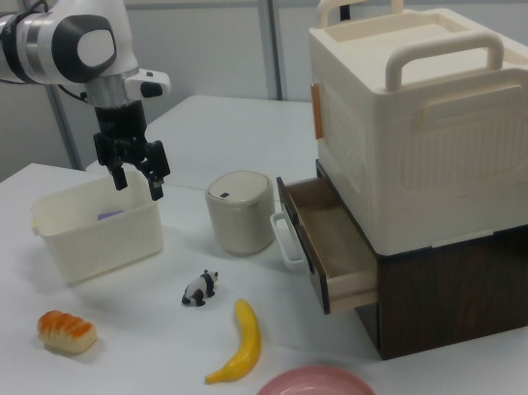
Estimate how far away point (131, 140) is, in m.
0.948
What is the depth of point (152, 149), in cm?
93.1
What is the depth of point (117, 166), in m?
1.027
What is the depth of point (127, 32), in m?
0.876
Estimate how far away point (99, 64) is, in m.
0.814
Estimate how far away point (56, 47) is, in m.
0.770
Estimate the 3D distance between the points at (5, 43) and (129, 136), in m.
0.219
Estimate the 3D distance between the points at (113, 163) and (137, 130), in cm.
9.3
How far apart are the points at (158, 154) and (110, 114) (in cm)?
9.4
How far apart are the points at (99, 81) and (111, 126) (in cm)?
7.3
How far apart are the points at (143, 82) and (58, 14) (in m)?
0.159
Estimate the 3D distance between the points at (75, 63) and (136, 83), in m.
0.125
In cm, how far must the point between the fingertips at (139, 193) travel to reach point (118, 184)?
4.6
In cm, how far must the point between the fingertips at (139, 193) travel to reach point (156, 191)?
5.6
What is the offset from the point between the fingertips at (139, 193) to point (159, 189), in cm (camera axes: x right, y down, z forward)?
4.1, -0.4, -4.3
